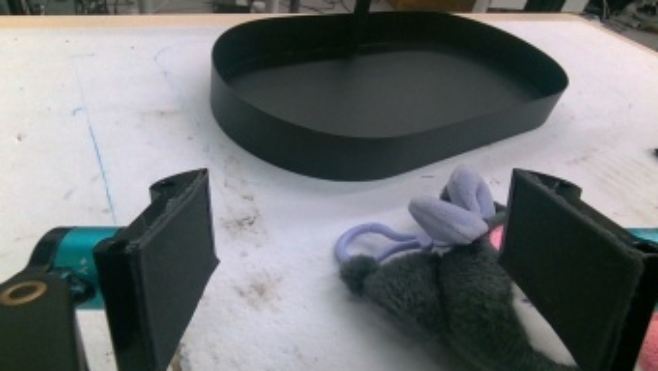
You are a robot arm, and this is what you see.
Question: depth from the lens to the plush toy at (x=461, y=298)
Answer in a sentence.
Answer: Relative to the camera, the plush toy at (x=461, y=298) sits at a depth of 14.4 cm.

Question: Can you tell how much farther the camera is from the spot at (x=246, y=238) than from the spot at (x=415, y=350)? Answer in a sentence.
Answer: How much farther the spot at (x=246, y=238) is than the spot at (x=415, y=350) from the camera: 2.7 cm.

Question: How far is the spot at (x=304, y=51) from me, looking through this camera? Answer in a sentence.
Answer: The spot at (x=304, y=51) appears at a camera distance of 34.0 cm.

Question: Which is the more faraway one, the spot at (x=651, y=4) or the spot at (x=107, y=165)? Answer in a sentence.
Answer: Of the spot at (x=651, y=4) and the spot at (x=107, y=165), the one with the larger depth is the spot at (x=651, y=4).

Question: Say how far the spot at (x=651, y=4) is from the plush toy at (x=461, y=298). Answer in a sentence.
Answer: The distance of the spot at (x=651, y=4) from the plush toy at (x=461, y=298) is about 424.4 cm.

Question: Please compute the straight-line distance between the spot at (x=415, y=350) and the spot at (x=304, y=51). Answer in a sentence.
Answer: The estimated distance from the spot at (x=304, y=51) to the spot at (x=415, y=350) is 25.3 cm.

